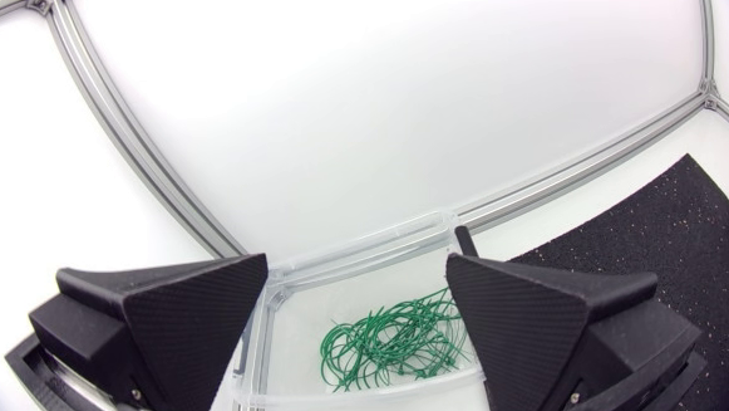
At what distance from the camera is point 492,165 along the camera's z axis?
0.436 metres

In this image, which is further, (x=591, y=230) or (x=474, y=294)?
(x=591, y=230)

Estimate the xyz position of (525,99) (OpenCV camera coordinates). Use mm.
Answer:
(246, -155, 361)

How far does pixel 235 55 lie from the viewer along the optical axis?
0.977 feet

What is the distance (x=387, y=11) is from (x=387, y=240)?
1.188ft

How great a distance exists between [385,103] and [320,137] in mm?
102

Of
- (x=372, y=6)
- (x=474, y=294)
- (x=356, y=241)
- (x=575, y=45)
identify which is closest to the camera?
(x=474, y=294)

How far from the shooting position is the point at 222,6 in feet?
0.827

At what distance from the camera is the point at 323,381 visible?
0.379 m

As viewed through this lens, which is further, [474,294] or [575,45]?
[575,45]

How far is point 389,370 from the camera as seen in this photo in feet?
1.145

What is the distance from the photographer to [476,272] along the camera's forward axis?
0.079m

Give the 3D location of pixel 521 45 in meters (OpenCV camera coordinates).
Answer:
(0.222, -0.217, 0.307)

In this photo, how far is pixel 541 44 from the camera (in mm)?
303

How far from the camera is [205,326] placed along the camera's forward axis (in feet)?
0.204

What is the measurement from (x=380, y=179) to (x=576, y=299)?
0.408 meters

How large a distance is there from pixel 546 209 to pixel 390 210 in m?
0.283

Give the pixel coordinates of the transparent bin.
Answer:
(355,250)
